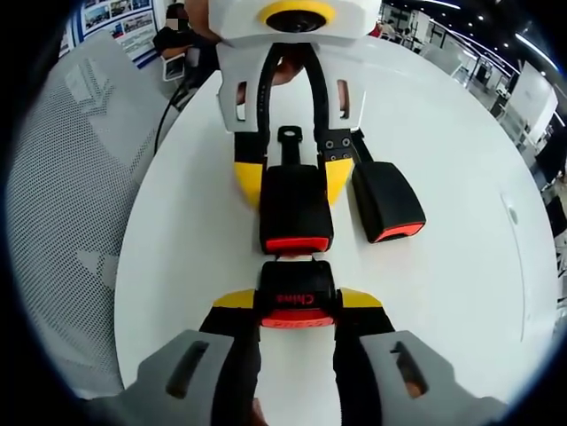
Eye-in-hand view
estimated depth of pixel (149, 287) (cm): 12.5
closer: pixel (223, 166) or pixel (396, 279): pixel (396, 279)
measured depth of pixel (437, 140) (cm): 24.4
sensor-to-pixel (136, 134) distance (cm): 18.0
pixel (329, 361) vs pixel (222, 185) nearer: pixel (329, 361)
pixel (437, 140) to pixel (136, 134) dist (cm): 48.7
